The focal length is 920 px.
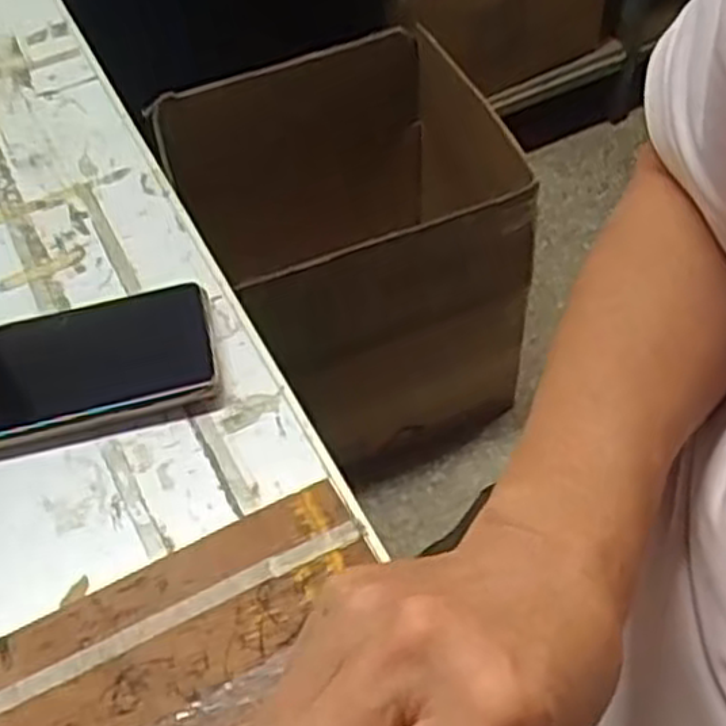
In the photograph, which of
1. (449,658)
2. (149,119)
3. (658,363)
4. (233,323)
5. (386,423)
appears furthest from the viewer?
(386,423)

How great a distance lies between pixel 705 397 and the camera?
0.33m

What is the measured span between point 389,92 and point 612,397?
97.5 centimetres

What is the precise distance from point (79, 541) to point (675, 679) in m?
0.27

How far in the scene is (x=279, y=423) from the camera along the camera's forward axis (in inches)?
18.45

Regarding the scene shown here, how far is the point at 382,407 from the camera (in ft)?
3.88

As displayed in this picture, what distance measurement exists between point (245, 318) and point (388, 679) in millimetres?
322

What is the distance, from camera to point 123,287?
52.0cm

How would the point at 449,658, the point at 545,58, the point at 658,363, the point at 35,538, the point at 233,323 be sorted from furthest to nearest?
the point at 545,58 > the point at 233,323 > the point at 35,538 > the point at 658,363 > the point at 449,658

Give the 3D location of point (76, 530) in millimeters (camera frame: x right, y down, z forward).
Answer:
(-135, 79, 440)

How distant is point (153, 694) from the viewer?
0.38m

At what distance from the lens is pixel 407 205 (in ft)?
4.43

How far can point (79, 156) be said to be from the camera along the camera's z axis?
0.59m

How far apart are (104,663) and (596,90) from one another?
56.50 inches

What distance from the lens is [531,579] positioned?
246 mm

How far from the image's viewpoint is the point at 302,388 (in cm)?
108.1

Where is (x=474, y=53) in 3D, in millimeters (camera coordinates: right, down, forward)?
(164, -455, 1345)

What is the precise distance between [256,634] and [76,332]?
0.21m

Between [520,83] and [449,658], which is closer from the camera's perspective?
[449,658]

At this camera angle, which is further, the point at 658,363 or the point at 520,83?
the point at 520,83

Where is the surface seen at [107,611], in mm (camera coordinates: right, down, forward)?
(-110, 107, 402)

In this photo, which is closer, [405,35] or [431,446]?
[405,35]

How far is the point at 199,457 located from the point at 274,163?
0.78 meters
